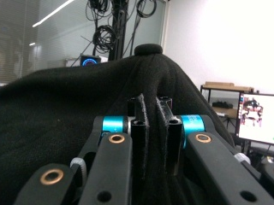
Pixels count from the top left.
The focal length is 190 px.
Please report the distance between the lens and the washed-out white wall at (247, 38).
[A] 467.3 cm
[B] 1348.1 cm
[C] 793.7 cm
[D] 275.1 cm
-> [D] 275.1 cm
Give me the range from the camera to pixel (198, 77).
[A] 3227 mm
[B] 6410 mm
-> [A] 3227 mm
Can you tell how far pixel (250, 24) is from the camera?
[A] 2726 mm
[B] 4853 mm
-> [A] 2726 mm
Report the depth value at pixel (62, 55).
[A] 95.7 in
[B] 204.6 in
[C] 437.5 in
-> [A] 95.7 in
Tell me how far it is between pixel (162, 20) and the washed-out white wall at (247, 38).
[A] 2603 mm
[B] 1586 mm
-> [B] 1586 mm
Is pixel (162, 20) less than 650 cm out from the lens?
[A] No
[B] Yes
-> [B] Yes
